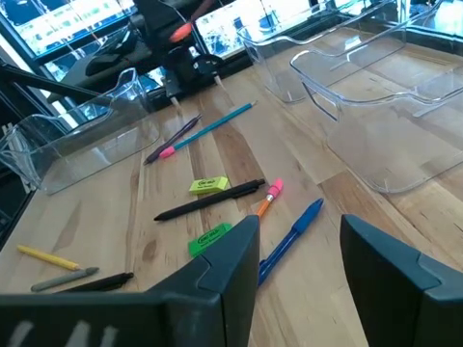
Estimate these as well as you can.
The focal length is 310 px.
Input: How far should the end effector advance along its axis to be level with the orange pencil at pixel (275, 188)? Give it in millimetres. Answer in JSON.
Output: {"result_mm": 222}
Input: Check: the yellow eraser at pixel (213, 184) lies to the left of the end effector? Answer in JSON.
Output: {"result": true}
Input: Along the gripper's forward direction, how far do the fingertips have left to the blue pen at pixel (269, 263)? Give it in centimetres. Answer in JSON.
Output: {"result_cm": 13.1}
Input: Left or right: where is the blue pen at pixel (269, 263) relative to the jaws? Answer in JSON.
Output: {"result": "left"}
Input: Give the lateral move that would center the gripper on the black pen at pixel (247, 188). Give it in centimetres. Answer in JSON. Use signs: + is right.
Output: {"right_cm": -4.2}
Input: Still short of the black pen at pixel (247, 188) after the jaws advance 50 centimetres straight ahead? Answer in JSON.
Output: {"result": false}
